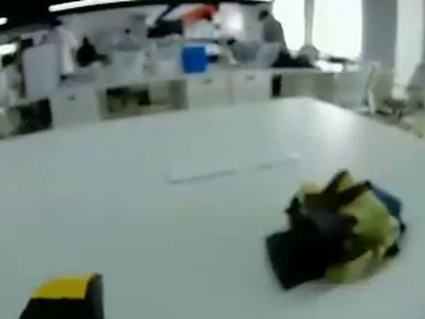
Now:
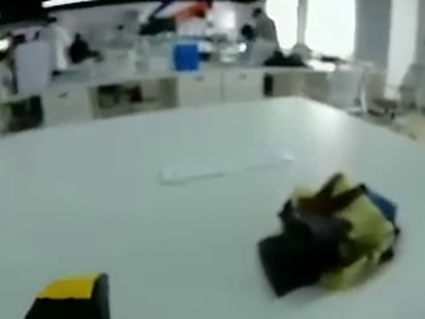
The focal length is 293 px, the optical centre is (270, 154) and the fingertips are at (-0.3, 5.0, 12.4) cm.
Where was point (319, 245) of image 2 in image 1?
[324, 240]
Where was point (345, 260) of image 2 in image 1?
[350, 254]
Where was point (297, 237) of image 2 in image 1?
[304, 232]
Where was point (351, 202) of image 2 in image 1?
[356, 198]
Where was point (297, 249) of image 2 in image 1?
[303, 244]
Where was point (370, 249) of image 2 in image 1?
[375, 244]
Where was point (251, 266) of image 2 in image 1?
[257, 260]
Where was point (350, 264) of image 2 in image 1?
[355, 258]
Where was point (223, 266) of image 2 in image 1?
[230, 261]
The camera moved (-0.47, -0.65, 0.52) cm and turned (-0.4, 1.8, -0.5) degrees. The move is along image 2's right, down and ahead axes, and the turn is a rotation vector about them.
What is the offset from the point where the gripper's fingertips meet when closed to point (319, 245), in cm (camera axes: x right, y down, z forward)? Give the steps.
Same point in image 1: (324, 240)
Lens distortion: small
With the camera's turn undone = (324, 240) rotated by (0.4, -1.8, 0.5) degrees = (314, 238)
Disparity in y = 238 - 245 = -7 px, too small to triangulate
Depth: about 31.7 cm
Right of the camera: about 5.5 cm
Down from the camera: about 10.3 cm
From the fingertips = (right, down, depth) - fingertips = (5.5, 10.3, 31.7) - (-0.3, 5.0, 12.4) = (5.8, 5.3, 19.3) cm
Would closing now pinch that exact spot? no
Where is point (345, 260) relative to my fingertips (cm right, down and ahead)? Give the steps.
Same point in image 1: (350, 254)
Lens distortion: too large to triangulate
Depth: about 32.5 cm
Right of the camera: about 8.9 cm
Down from the camera: about 12.7 cm
From the fingertips = (right, down, depth) - fingertips = (8.9, 12.7, 32.5) - (-0.3, 5.0, 12.4) = (9.2, 7.7, 20.1) cm
Would closing now pinch that exact spot? no
